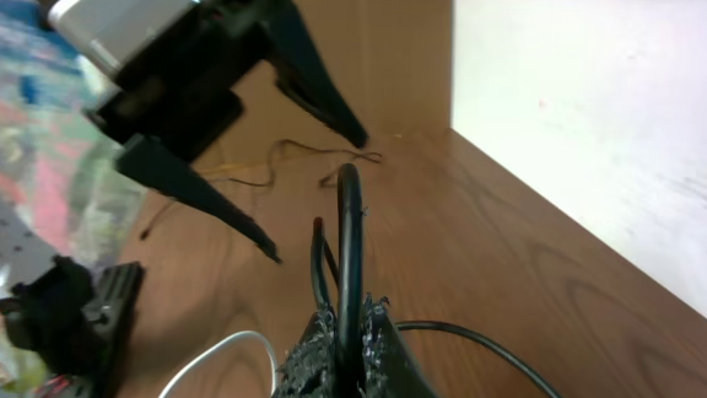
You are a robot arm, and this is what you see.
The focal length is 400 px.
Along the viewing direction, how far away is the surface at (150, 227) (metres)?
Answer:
0.802 metres.
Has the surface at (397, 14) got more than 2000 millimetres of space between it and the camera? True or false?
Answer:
False.
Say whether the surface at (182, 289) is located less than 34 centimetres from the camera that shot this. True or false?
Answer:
False.
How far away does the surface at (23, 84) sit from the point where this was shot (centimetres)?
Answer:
82.5 centimetres.
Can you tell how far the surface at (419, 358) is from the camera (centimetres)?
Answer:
48.4 centimetres.
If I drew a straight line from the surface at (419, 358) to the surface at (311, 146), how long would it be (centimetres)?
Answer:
67.0 centimetres.
